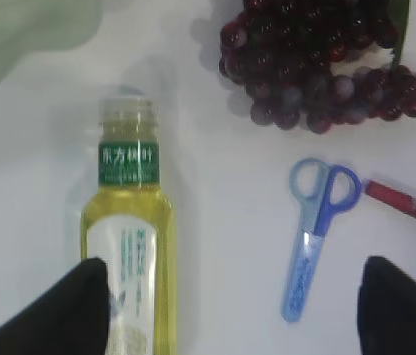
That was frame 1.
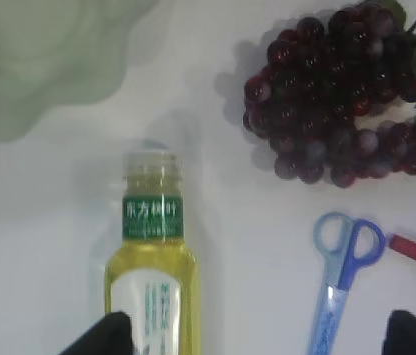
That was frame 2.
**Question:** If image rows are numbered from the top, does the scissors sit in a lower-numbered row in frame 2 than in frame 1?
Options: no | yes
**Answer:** no

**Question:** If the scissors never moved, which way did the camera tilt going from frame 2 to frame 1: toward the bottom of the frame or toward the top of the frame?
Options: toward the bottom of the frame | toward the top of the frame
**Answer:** toward the bottom of the frame

